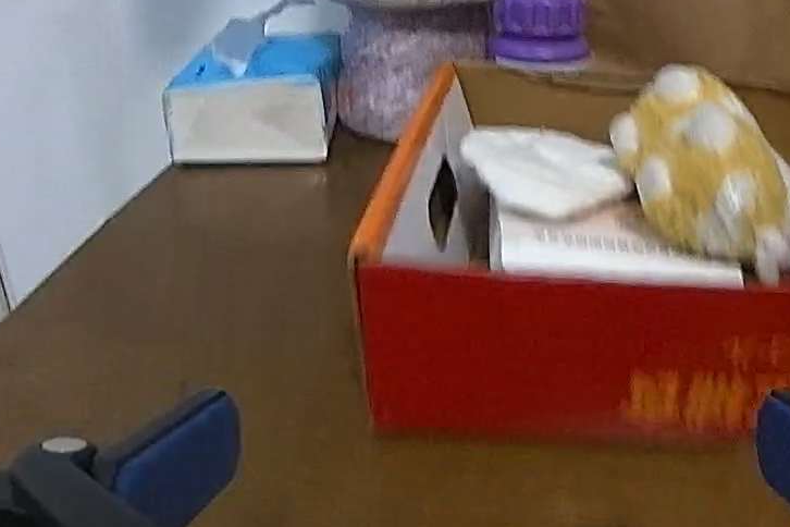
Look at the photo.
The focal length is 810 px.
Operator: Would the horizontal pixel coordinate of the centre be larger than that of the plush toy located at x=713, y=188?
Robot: no
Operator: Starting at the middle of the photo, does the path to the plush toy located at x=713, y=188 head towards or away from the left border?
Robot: away from
